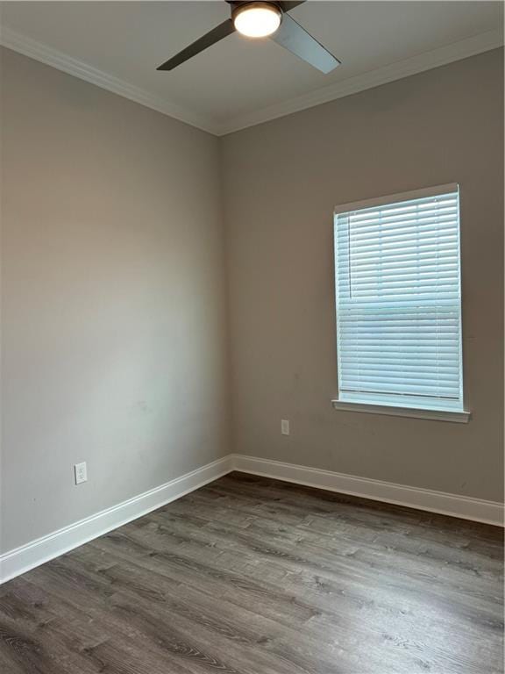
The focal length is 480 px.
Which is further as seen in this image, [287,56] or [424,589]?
[287,56]

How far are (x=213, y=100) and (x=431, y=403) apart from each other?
2608 millimetres

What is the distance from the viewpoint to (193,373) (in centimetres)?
371

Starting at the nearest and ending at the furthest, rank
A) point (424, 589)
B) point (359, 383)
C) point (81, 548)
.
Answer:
point (424, 589)
point (81, 548)
point (359, 383)

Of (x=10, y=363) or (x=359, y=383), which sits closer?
(x=10, y=363)

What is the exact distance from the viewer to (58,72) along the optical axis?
2.77 m

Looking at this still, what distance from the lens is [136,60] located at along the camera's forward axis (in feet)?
9.35

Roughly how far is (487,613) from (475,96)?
2.72 metres

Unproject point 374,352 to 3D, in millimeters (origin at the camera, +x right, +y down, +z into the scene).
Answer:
(842, 106, 3291)

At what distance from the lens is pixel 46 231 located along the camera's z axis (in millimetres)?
2705

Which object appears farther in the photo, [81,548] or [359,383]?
[359,383]

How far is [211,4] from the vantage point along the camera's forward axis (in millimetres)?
2354

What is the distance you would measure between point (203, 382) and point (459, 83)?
105 inches

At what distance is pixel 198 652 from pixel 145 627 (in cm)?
30

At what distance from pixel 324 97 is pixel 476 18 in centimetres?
105

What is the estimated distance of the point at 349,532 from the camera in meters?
2.86

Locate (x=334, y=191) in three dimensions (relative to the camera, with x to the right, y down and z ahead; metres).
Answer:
(0.58, -1.03, 3.38)

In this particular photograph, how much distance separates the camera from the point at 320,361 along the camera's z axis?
11.6ft

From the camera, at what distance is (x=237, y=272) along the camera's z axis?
396cm

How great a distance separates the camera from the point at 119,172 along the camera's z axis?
3131mm

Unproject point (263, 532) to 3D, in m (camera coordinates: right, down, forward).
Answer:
(0.07, 1.19, 2.91)

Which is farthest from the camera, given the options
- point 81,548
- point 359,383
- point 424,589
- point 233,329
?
point 233,329

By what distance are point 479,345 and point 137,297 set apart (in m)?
2.20
